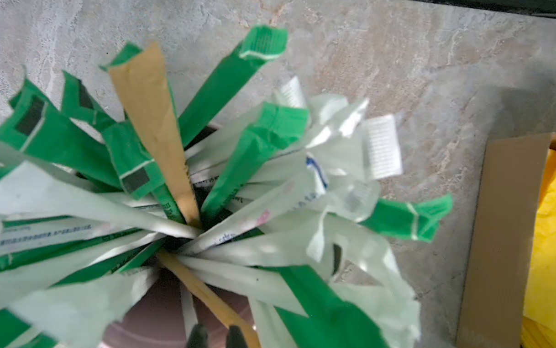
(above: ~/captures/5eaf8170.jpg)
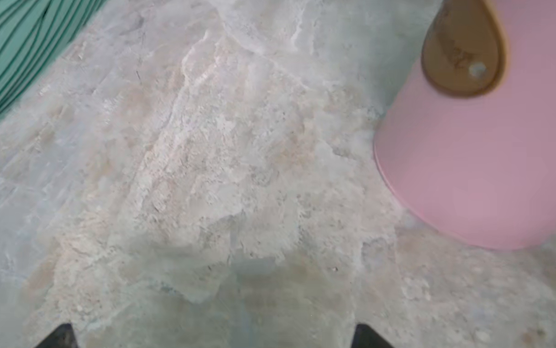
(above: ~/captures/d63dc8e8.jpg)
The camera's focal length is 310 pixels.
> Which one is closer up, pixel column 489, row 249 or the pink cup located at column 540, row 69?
the pink cup located at column 540, row 69
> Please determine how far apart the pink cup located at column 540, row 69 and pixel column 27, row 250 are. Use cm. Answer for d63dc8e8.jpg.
25 cm
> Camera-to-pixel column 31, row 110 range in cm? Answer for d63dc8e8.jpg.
21 cm
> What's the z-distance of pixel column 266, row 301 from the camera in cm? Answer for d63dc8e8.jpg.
16 cm
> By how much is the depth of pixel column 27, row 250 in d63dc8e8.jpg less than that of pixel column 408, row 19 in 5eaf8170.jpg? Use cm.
20 cm
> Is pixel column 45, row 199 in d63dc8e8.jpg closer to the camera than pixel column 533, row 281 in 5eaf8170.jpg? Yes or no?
yes
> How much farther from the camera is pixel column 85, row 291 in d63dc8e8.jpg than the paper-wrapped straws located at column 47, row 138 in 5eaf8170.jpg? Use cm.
8 cm
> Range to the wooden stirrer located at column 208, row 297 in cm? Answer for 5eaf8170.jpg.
12 cm
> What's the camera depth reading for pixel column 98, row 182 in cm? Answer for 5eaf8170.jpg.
10 cm
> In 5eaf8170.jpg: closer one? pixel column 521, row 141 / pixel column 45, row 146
pixel column 45, row 146
